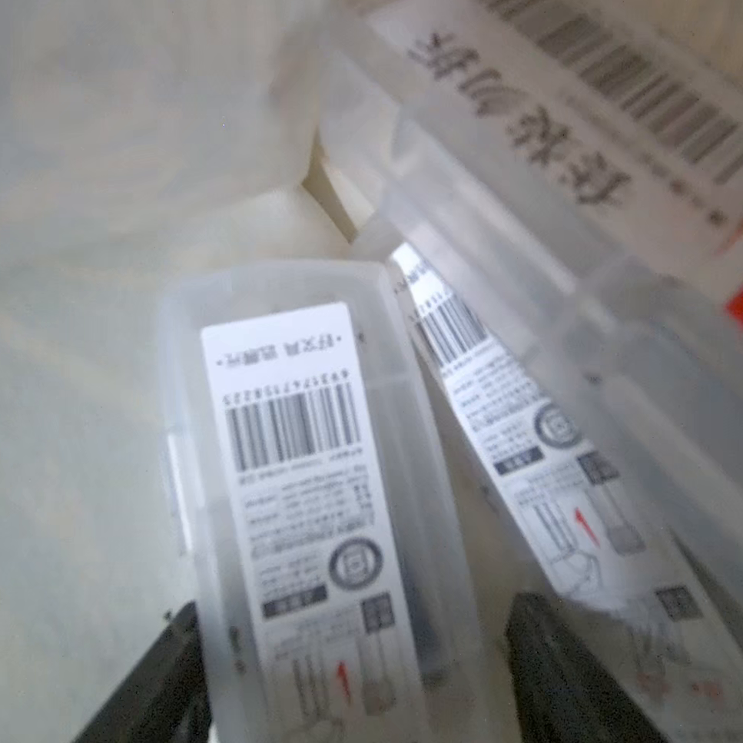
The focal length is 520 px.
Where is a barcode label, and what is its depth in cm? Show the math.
Pixel: (290, 427)
Edge pixels: (232, 441), (355, 412)
Size in the image = sqrt((355 - 232)**2 + (441 - 412)**2) = 126 px
Actual size ~ 2.2 cm
Depth = focal length * actual size / size in the image = 520 * 2.2 / 126 = 9.1 cm
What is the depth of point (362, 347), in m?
0.100
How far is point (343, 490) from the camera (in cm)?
9.1
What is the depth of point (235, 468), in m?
0.088
